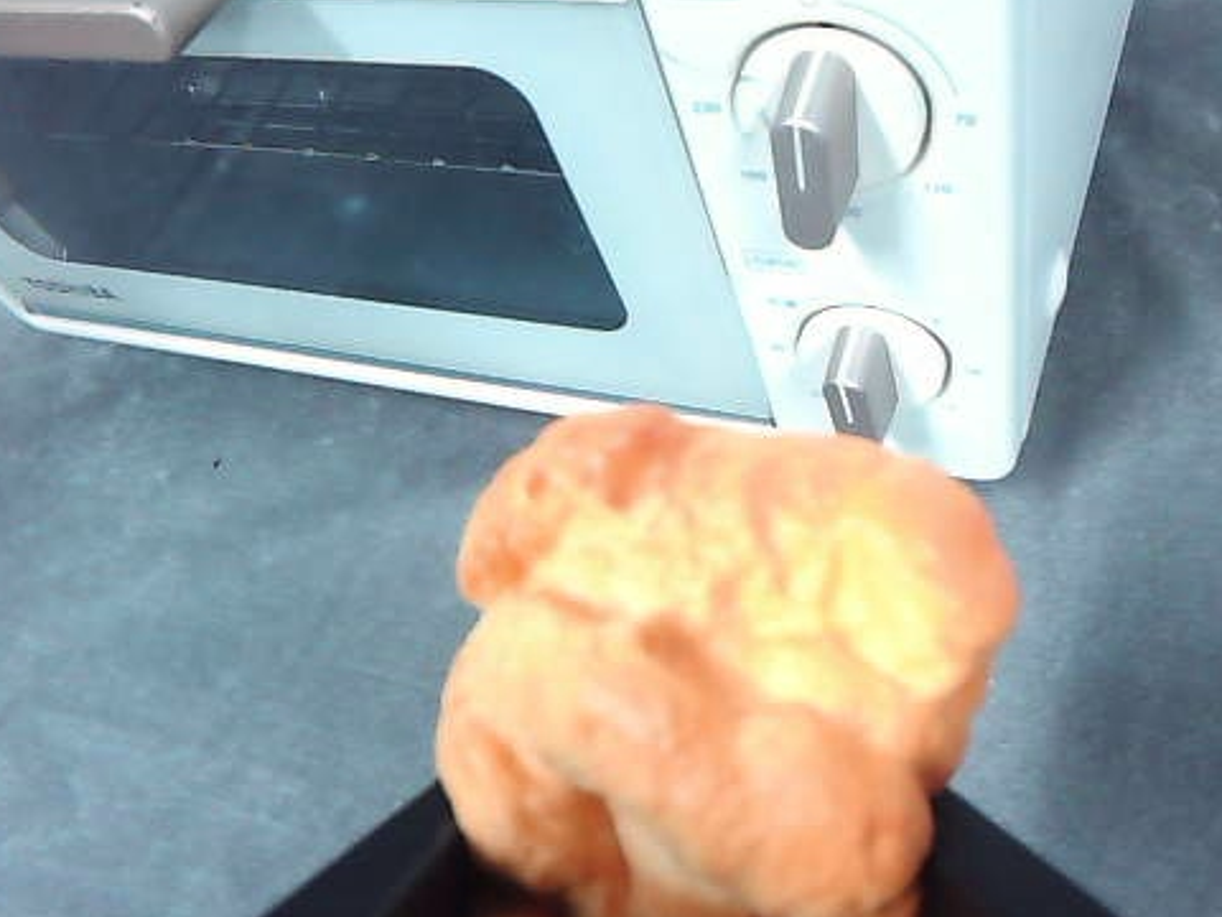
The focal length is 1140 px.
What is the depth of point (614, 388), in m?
0.336
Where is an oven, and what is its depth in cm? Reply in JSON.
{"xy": [864, 192], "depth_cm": 22.3}
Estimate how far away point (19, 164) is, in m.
0.380
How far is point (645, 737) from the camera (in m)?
0.087
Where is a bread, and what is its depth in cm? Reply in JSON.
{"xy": [724, 648], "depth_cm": 9.3}
